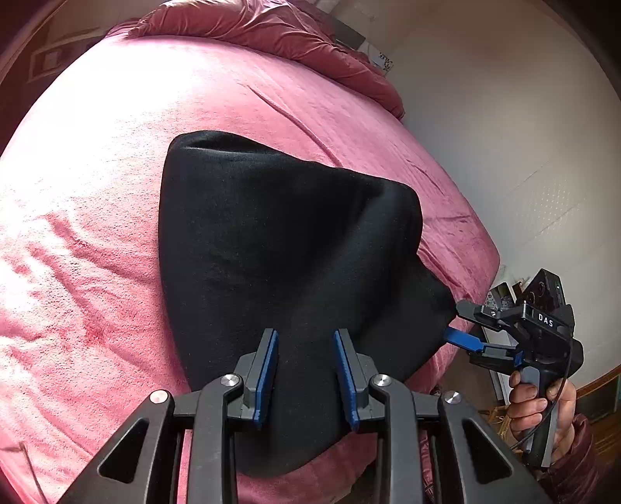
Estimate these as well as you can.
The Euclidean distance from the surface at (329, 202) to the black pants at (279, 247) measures 0.06m.
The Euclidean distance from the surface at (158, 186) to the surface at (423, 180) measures 0.72m.
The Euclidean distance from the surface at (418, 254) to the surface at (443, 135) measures 1.78m.
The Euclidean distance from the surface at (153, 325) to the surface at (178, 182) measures 0.10m.
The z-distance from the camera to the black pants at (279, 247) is 0.16m.
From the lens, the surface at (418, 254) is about 0.39m away.
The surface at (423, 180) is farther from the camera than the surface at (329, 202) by 0.46m.
